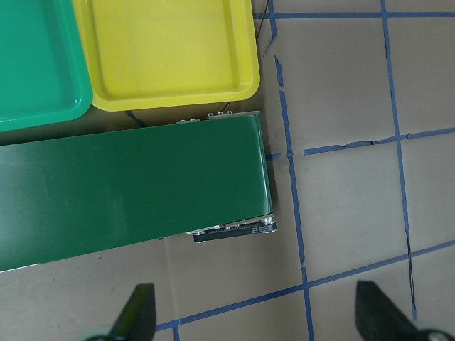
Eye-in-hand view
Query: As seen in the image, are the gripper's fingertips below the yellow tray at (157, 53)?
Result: Yes.
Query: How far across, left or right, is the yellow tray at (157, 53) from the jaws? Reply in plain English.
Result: Laterally, the yellow tray lies away from the gripper tips by 12.3 centimeters to the left.
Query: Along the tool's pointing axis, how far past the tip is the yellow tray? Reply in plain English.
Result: Along the gripper's pointing direction, the yellow tray lies ahead of the fingertips by 36.3 centimeters.
